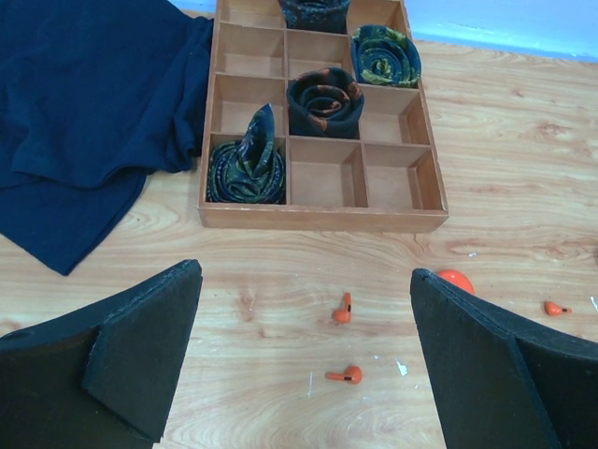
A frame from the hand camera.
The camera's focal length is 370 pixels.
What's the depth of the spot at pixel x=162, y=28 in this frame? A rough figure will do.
46 centimeters
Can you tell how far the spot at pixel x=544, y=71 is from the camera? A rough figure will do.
57 centimeters
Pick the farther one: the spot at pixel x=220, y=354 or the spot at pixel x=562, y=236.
The spot at pixel x=562, y=236
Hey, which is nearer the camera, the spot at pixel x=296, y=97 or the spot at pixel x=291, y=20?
The spot at pixel x=296, y=97
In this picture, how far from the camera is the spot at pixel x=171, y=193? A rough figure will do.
40 centimeters
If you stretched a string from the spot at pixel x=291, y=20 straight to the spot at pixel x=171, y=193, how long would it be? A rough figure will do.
26 centimeters
